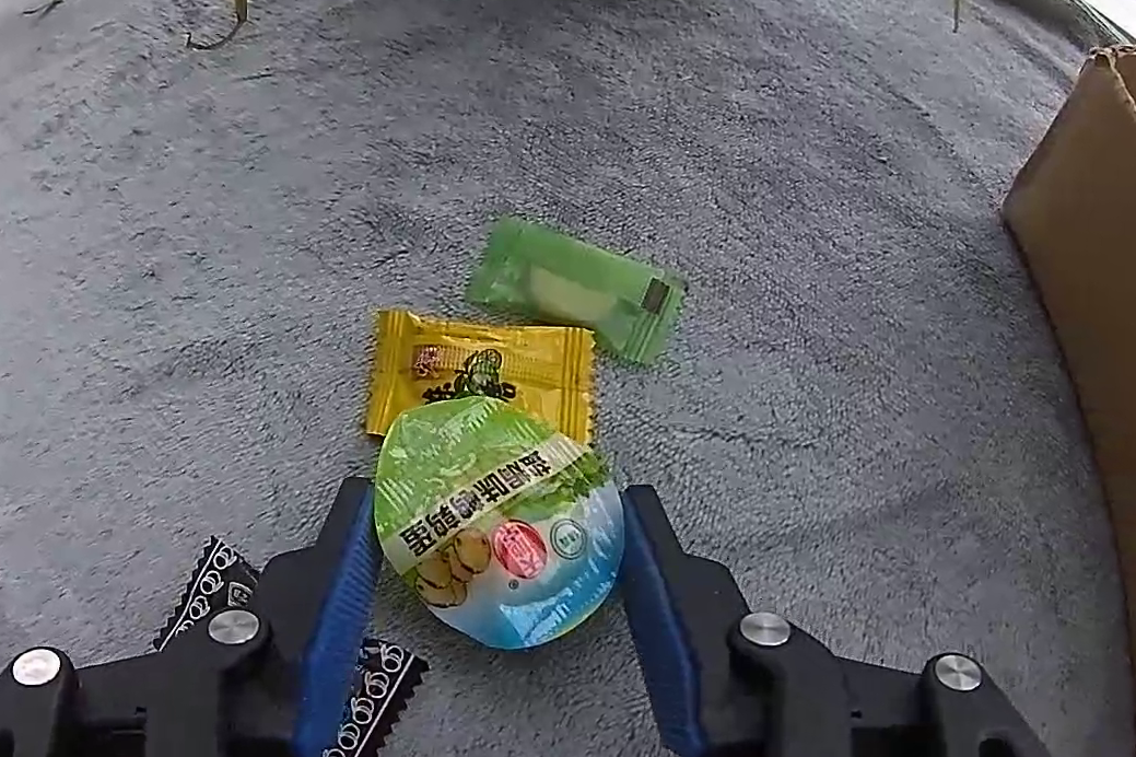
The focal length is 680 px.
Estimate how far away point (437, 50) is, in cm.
20.2
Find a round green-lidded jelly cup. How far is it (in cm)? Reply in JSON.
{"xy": [499, 536], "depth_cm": 10.5}
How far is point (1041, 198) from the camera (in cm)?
13.2
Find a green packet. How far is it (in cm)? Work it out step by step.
Position in the image: (575, 290)
Endpoints: (481, 255), (674, 326)
Apparent size = √((674 - 481)² + (326 - 255)²) = 206 px
Actual size ≈ 4.8 cm
Depth = focal length × actual size / apparent size = 680 × 4.8 / 206 = 15.8 cm
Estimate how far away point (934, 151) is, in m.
0.167
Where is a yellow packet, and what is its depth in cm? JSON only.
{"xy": [482, 372], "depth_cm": 13.6}
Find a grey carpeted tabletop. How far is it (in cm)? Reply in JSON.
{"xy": [50, 317], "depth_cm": 16.6}
